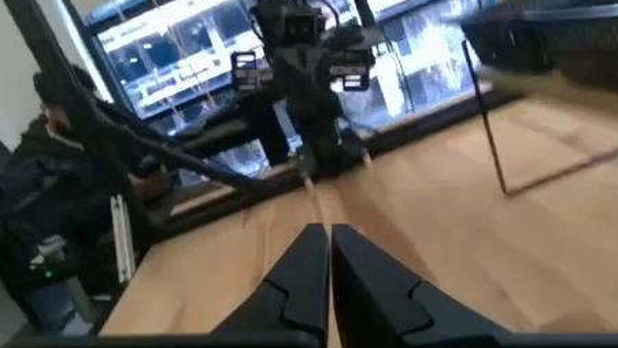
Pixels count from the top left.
If you measured straight from the spot at pixel x=85, y=144 to the spot at pixel x=521, y=200 with a ruler, what would you get? Use a full sentence.
Measured in 3D, the distance from the spot at pixel x=85, y=144 to the spot at pixel x=521, y=200 is 25.7 in.
Tell me how far into the scene the spot at pixel x=407, y=204 sits, measured from the camera. Use a full sentence.
Seen from the camera, the spot at pixel x=407, y=204 lies at a depth of 22.5 in.
What's the camera's distance to the spot at pixel x=515, y=54? Use a full sentence.
The distance between the lens and the spot at pixel x=515, y=54 is 14.4 in.
Camera distance of the spot at pixel x=85, y=144? Use a full sentence.
The spot at pixel x=85, y=144 appears at a camera distance of 28.6 in.
Is the distance from the camera to the spot at pixel x=521, y=200 greater than the distance to the spot at pixel x=306, y=315?
yes
Looking at this photo, what's the depth of the spot at pixel x=380, y=148? Use a full sentence.
The camera's distance to the spot at pixel x=380, y=148 comes out to 31.1 in.
dist the spot at pixel x=515, y=54 to the spot at pixel x=306, y=315? Use a full sentence.
The vector from the spot at pixel x=515, y=54 to the spot at pixel x=306, y=315 has a length of 14.4 in.
i need the depth for the spot at pixel x=224, y=273
Use a full sentence.
The distance between the lens and the spot at pixel x=224, y=273 is 23.1 in.
